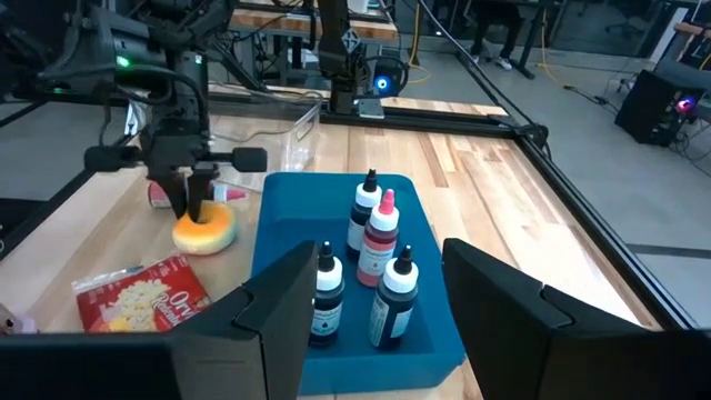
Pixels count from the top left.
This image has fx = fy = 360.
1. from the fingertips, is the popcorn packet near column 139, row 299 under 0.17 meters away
nope
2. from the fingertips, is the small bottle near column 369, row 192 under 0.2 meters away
nope
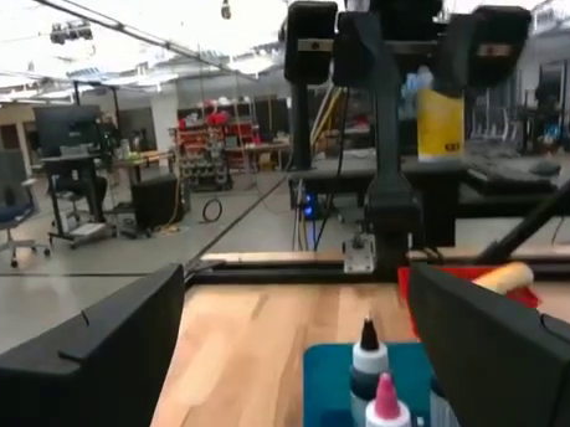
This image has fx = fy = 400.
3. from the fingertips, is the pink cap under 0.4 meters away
yep
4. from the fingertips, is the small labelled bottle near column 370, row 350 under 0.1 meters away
nope
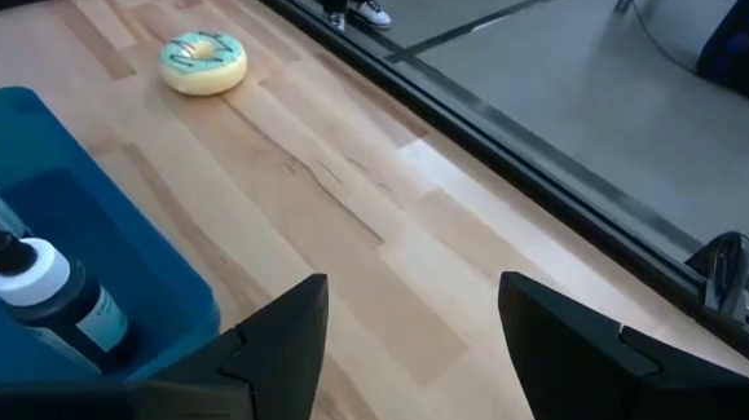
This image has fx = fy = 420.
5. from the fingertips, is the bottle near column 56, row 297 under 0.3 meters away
yep
